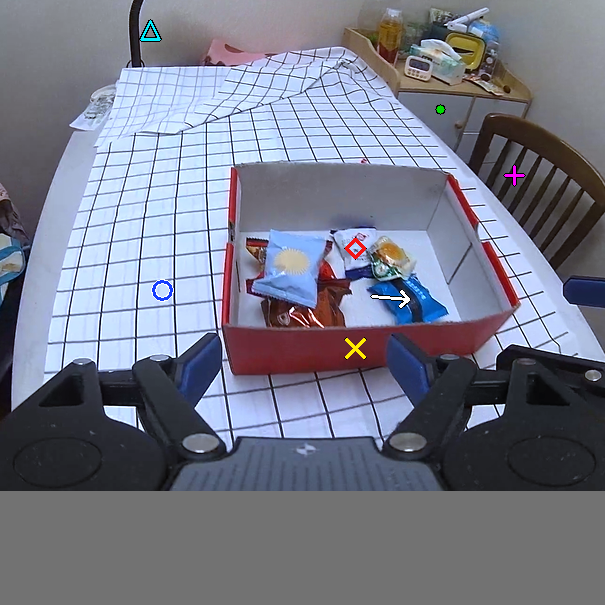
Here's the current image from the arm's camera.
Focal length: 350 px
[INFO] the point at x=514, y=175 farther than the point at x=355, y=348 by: 63 centimeters.
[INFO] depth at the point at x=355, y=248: 45 centimeters.
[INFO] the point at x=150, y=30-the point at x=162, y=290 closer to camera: The point at x=162, y=290.
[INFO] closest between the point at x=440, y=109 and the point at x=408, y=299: The point at x=408, y=299.
